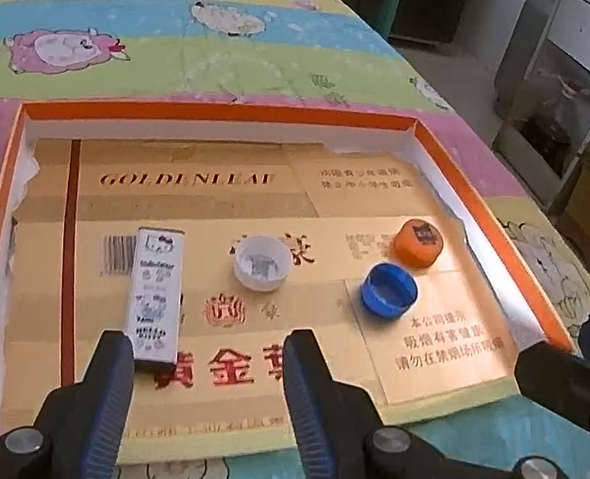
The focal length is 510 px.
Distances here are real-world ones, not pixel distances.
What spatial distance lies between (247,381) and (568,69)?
5.134 feet

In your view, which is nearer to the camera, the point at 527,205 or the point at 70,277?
the point at 70,277

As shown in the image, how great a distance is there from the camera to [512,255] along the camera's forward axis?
30.1 centimetres

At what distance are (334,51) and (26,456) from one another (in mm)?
545

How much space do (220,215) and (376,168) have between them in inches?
5.53

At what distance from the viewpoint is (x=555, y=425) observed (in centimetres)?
25.1

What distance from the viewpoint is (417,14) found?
2.091 metres

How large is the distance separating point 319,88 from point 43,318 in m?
0.336

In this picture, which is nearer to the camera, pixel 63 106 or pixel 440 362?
pixel 440 362

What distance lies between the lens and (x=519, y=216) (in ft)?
1.287

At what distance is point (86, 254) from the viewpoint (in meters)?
0.248

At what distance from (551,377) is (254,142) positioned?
274mm

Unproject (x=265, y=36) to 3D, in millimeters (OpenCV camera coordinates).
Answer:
(-28, -225, 529)

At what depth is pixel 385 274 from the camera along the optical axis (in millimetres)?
283

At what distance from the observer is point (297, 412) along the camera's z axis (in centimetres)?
10.4

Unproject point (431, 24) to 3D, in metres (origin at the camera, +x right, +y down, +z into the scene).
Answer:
(0.670, -0.987, 2.155)

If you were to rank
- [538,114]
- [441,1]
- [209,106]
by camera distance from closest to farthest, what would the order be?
[209,106]
[538,114]
[441,1]

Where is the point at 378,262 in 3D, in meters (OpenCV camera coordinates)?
(0.050, 0.014, 0.300)

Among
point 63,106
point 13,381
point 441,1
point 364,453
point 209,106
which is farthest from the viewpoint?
point 441,1

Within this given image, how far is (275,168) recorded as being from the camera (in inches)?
13.71

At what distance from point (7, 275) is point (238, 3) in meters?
0.500

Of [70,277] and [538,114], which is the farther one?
[538,114]

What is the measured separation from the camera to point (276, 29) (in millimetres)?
559
